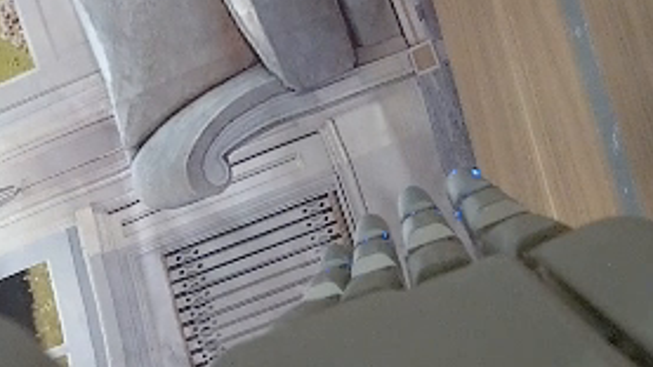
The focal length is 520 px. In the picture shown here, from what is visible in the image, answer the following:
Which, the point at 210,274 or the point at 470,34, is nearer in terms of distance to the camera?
the point at 470,34

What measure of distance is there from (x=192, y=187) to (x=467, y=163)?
0.892 ft

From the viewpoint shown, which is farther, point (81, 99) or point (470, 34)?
point (81, 99)

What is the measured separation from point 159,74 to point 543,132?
375 mm

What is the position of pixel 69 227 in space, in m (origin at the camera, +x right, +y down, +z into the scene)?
(-0.266, 0.041, 0.521)

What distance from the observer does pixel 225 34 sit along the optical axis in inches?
20.86

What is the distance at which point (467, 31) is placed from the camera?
429 mm

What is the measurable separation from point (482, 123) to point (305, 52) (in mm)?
181

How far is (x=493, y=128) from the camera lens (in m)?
0.435

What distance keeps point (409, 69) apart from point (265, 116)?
0.149 m

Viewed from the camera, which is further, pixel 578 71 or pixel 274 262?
pixel 274 262

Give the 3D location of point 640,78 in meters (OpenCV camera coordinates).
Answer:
(0.127, -0.040, 0.226)

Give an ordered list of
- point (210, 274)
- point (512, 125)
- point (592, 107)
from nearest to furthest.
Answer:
1. point (592, 107)
2. point (512, 125)
3. point (210, 274)

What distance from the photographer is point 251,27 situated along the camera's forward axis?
0.526 meters

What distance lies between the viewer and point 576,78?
0.919 feet

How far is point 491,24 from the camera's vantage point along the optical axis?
1.233ft

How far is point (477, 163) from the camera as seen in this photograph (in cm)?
51.7

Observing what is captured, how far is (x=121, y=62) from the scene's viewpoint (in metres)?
0.534

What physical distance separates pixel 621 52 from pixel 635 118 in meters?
0.027

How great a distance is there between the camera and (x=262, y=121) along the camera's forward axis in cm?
52.1

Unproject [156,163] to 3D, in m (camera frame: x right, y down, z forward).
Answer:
(-0.175, -0.020, 0.522)

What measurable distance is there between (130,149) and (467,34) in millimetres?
339

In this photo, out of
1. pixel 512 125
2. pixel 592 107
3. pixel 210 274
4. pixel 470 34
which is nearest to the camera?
pixel 592 107
